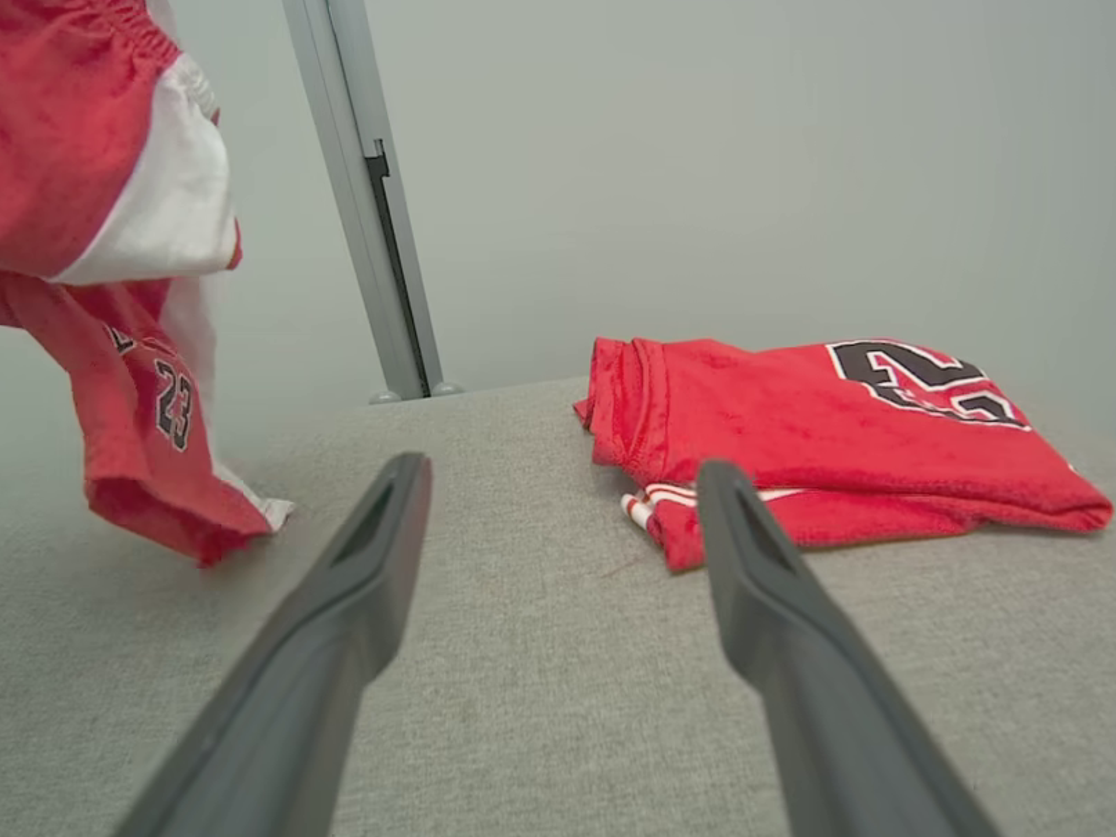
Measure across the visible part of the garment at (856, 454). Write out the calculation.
True size ≈ 20.5 cm
Opposite edges: (593, 454), (1057, 454)
Apparent size = 1057 − 593 = 464 px
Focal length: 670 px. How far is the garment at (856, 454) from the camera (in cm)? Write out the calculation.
Depth = focal length × true size ÷ apparent size = 670 × 20.5 ÷ 464 = 29.6 cm
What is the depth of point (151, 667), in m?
0.26
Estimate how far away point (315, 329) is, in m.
0.71
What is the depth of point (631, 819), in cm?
19.2
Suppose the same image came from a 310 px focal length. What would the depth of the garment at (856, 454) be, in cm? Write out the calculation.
Depth = focal length × true size ÷ apparent size = 310 × 20.5 ÷ 464 = 13.7 cm
